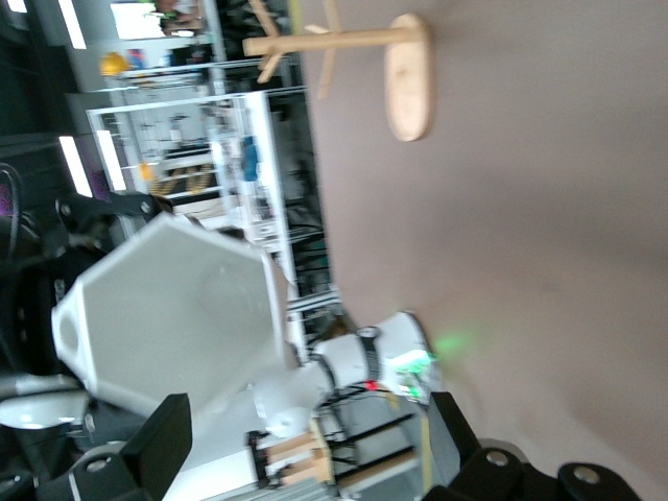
Q1. Which direction along each gripper axis, and how far, to get the fingertips on the cup near (179, 307)?
A1. 92 millimeters to the left, 12 millimeters up and 103 millimeters forward from the fingertips.

